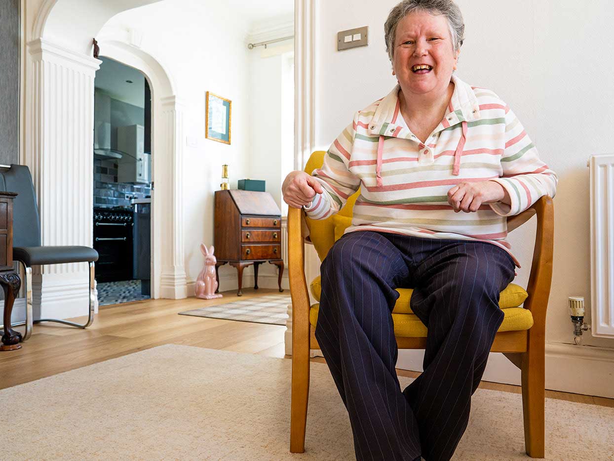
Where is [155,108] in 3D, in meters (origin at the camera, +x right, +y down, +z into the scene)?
(-1.36, -1.09, 4.06)

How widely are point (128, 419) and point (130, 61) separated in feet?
10.9

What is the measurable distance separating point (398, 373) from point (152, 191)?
2976 mm

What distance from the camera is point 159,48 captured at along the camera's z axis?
3895 millimetres

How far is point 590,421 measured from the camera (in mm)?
1269

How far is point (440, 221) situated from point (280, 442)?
0.68 m

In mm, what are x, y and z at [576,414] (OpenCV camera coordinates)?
(804, 547, 1330)

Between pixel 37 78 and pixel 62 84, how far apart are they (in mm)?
149

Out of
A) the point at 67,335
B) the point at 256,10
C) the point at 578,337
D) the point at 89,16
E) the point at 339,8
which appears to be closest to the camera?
the point at 578,337

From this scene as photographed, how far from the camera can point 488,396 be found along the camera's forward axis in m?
1.50

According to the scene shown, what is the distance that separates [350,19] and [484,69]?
25.7 inches

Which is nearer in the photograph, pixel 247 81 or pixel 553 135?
pixel 553 135

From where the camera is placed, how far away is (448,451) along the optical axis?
87 cm

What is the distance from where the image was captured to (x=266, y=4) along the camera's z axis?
4.53 meters

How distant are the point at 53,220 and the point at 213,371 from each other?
1.88 m

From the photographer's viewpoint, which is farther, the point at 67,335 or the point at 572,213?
the point at 67,335

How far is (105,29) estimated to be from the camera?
3487mm

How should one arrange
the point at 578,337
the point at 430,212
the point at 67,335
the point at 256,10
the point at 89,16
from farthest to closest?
1. the point at 256,10
2. the point at 89,16
3. the point at 67,335
4. the point at 578,337
5. the point at 430,212

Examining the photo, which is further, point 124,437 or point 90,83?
point 90,83

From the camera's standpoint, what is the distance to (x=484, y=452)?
42.5 inches

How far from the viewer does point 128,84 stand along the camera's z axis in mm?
6533

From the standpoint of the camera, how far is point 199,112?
431 cm

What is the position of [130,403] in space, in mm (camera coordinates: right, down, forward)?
(-546, 534, 1401)
